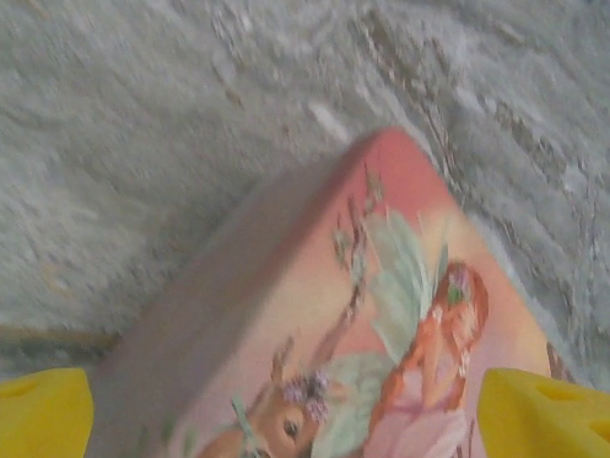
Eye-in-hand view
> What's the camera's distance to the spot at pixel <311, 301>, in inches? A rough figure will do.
roughly 6 inches
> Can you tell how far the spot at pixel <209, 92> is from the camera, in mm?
roughly 230 millimeters
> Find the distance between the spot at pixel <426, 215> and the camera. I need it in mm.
roughly 182 millimeters
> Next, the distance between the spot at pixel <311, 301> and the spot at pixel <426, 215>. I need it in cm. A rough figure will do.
roughly 6 centimeters
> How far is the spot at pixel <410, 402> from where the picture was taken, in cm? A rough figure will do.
roughly 16 centimeters
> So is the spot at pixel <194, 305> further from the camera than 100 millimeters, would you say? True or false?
true
